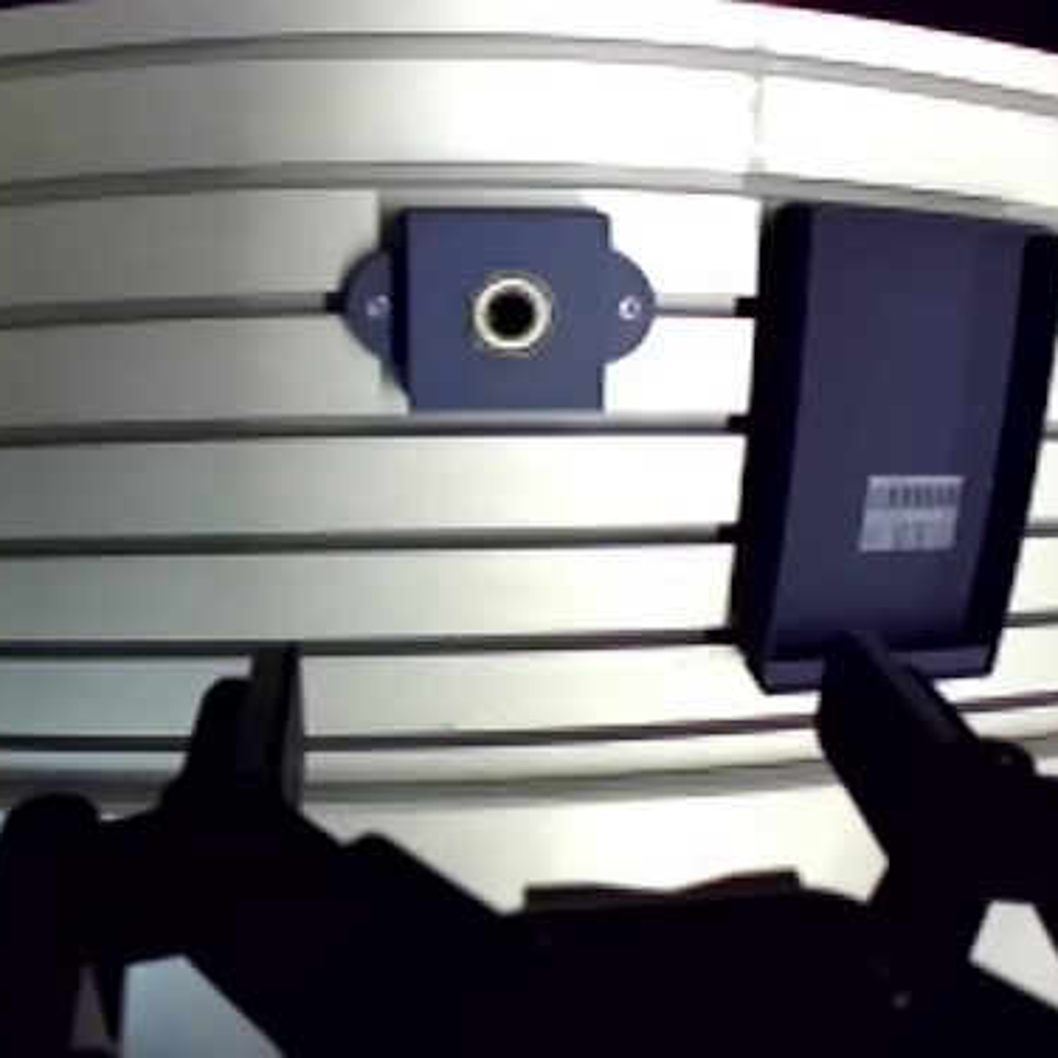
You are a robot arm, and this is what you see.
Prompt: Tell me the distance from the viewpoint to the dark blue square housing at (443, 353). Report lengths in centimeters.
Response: Around 39.3 cm.

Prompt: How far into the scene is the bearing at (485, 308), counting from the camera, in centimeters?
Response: I'd say 38.7 cm.

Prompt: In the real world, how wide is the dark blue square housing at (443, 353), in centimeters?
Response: 7.6 cm wide.

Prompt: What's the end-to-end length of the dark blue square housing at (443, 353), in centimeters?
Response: Best guess, 12.5 cm.

